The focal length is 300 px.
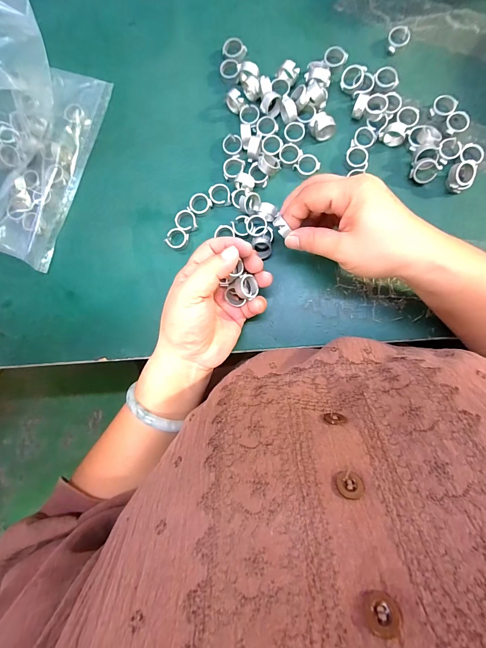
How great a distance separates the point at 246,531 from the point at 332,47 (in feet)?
1.366

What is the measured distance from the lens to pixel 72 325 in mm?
317

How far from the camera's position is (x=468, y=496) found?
13.1cm

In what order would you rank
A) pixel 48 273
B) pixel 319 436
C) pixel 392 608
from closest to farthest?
pixel 392 608 < pixel 319 436 < pixel 48 273

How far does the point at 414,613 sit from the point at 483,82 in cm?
42.3

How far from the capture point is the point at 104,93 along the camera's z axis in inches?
12.83

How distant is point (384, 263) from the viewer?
21.7 centimetres

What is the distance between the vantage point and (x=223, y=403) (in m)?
0.198

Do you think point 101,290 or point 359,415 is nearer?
point 359,415

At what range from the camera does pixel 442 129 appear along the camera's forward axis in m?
0.286

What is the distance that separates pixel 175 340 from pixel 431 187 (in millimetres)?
285

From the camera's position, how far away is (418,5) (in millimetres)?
299

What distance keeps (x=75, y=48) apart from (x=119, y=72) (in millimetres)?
51

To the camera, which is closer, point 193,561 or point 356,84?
point 193,561

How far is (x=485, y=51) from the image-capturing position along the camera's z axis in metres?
0.291

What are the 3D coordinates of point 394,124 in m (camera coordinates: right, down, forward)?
(0.143, -0.188, 0.280)

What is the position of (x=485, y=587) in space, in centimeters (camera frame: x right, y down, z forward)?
(9.0, 9.8, 11.0)

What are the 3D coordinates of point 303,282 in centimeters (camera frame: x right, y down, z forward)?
(6.0, -4.1, 29.7)

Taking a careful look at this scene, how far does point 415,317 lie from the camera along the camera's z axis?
0.936ft

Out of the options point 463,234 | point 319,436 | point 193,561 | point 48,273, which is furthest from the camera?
point 48,273

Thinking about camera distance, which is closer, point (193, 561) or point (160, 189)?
point (193, 561)

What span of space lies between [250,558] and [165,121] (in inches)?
15.24

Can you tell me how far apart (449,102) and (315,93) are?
12.9cm
